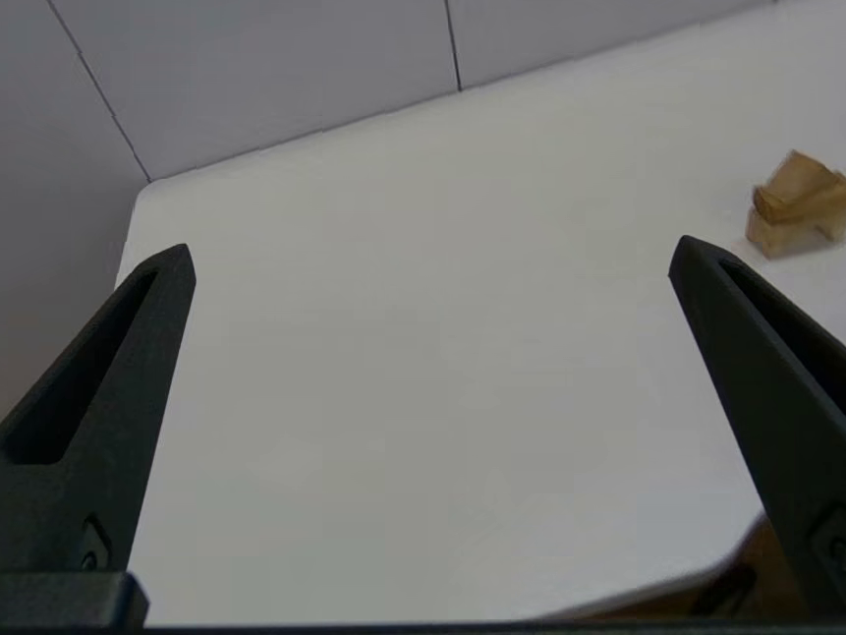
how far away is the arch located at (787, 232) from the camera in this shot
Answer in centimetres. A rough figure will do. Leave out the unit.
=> 46
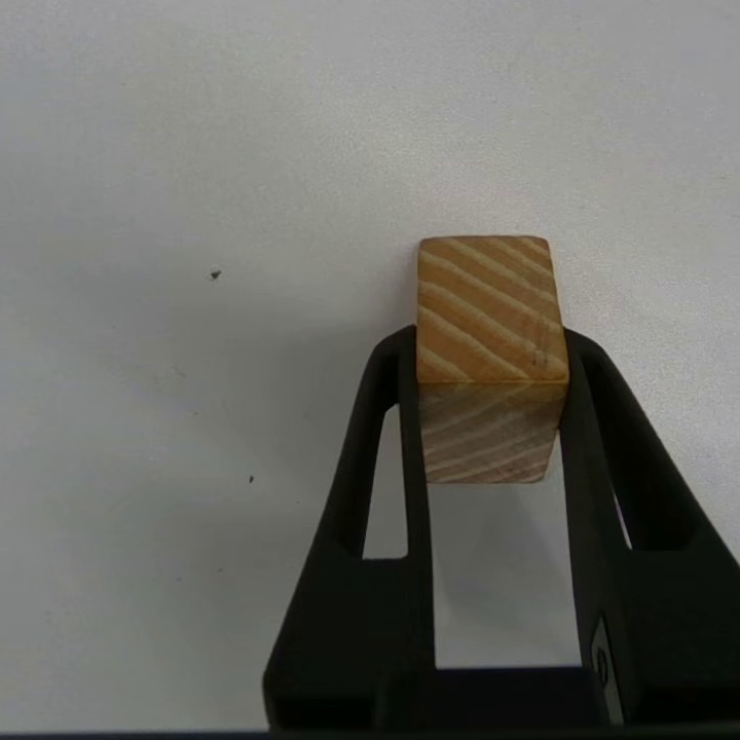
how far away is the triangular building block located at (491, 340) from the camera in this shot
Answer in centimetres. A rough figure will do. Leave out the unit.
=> 11
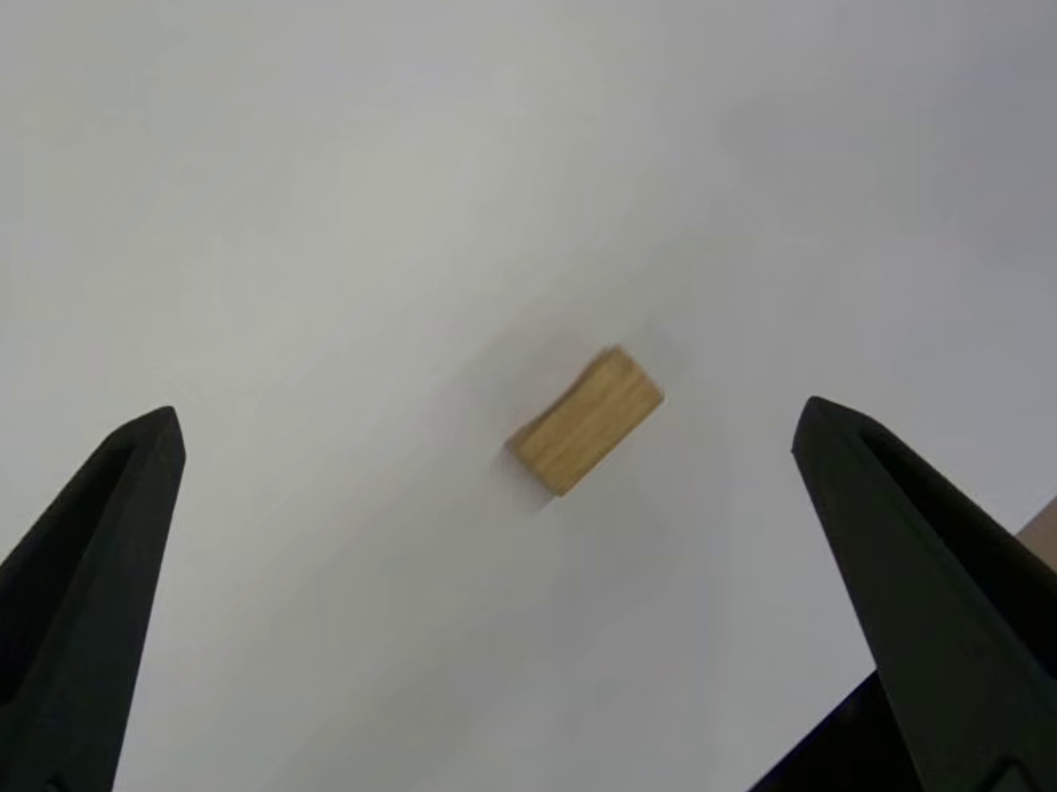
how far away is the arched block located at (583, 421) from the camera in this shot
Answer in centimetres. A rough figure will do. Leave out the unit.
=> 34
